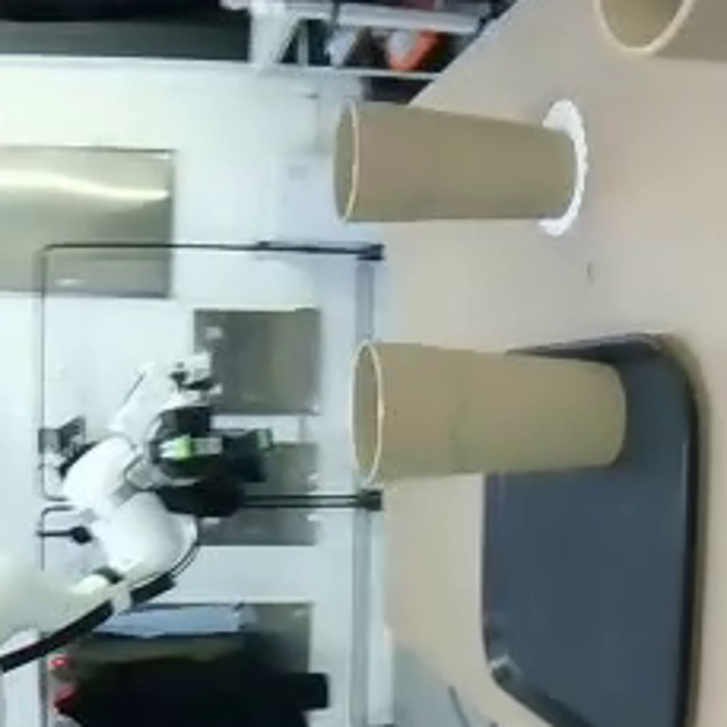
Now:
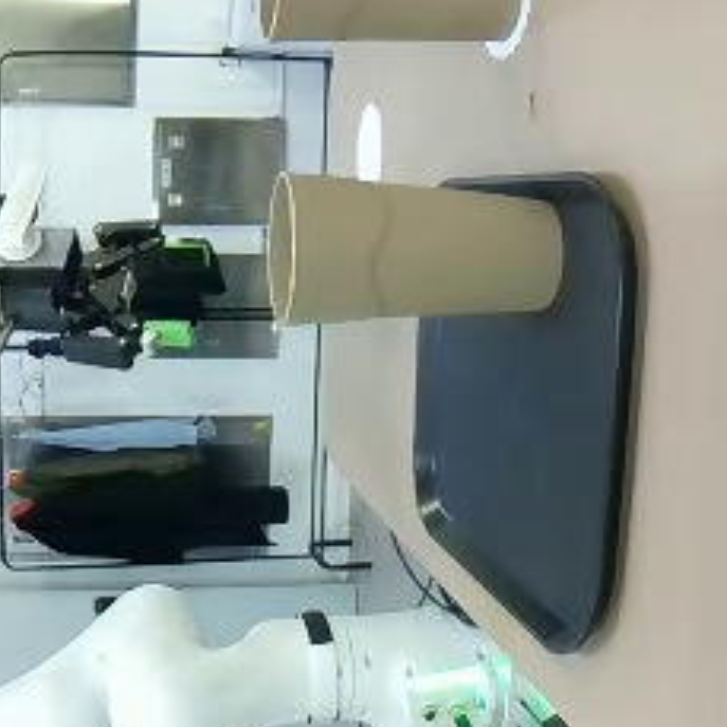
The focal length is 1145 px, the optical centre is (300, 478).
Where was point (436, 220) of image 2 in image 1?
[509, 383]
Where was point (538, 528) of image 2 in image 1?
[609, 671]
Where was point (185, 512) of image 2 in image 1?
[225, 698]
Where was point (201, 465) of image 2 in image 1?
[241, 651]
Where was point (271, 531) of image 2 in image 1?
[311, 717]
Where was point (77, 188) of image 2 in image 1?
[117, 380]
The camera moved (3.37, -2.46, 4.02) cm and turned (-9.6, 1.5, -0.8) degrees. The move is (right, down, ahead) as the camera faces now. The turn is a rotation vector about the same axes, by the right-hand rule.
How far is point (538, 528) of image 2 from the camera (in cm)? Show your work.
In image 1: (609, 671)
Lens distortion: too large to triangulate
Estimated depth ≈ 68.3 cm
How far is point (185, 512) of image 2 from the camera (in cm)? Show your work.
In image 1: (225, 698)
Lens distortion: small
Without the rotation = (225, 698) rotated by (9.6, -1.5, 0.8) degrees = (195, 503)
Parallax in x = 195 − 185 = 10 px
Pixels from centre = 195 − 300 = -105 px
Depth = (focal length × move right − pixels from centre × move ahead) / parallax = (1145 × 3.37 − (-105) × 4.02) / 10 = (3858.65 − (-422.1)) / 10 = 4280.75 / 10 = 428.1 cm
